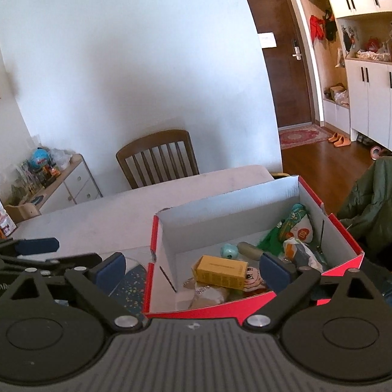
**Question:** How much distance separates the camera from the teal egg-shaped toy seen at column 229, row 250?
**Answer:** Roughly 14.0 inches

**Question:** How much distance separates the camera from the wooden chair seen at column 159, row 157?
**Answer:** Roughly 52.1 inches

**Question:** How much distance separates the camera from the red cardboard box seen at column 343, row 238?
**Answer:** Roughly 9.9 inches

